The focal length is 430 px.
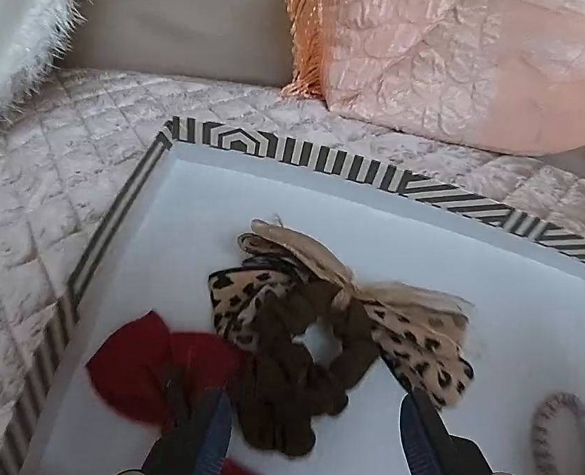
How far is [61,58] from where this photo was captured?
36.7 cm

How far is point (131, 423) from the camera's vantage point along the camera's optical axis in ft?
0.564

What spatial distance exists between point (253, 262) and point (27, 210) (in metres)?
0.154

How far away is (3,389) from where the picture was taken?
0.566ft

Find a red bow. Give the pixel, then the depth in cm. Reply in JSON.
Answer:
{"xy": [149, 365], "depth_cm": 17.4}

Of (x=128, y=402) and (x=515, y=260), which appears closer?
(x=128, y=402)

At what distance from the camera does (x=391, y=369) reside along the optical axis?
20.7cm

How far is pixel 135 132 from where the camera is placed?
30.2 cm

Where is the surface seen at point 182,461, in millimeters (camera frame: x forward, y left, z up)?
(80, 24, -46)

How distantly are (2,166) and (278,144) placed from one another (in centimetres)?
20.0

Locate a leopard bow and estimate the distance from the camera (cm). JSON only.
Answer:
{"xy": [234, 298], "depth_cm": 20.8}

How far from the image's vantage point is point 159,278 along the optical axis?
0.727ft

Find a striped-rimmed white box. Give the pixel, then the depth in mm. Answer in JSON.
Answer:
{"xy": [290, 152], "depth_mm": 256}

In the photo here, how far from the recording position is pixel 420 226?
27.1 centimetres

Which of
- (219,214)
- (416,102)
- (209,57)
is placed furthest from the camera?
(209,57)

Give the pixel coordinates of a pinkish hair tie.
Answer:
(541, 428)

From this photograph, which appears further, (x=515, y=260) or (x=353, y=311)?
(x=515, y=260)

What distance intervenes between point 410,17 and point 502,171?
0.498 ft

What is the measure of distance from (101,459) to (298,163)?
0.636 feet

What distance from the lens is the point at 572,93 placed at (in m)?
0.294

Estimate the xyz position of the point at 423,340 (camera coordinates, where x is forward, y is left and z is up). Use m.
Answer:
(0.189, -0.060, -0.046)
